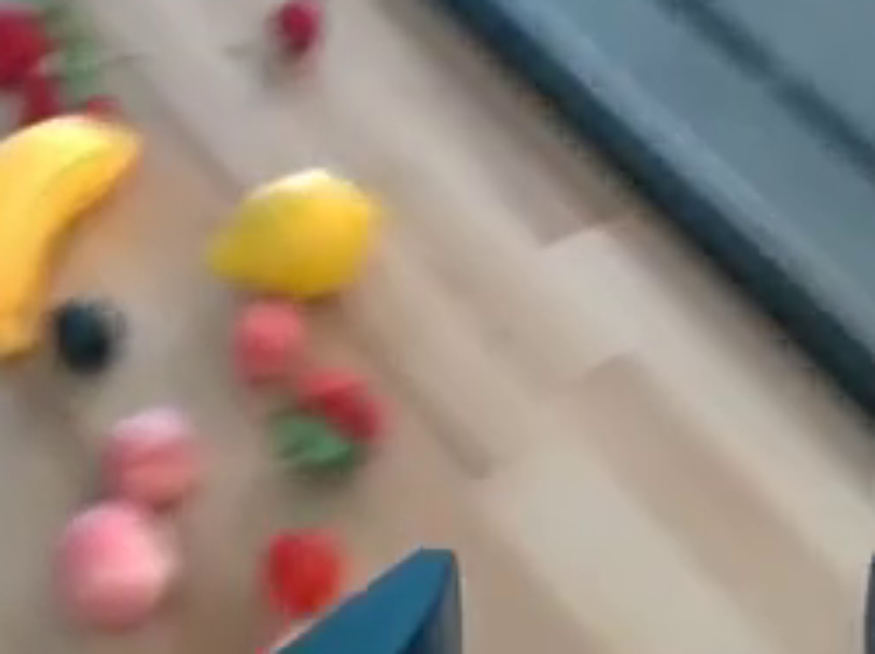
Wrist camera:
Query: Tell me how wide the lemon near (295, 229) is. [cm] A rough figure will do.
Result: Something like 5 cm.
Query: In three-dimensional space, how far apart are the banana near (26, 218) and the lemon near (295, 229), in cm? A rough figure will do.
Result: About 9 cm.
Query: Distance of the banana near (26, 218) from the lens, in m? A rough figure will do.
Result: That's 0.38 m.
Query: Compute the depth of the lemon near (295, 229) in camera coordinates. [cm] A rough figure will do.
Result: The depth is 38 cm.
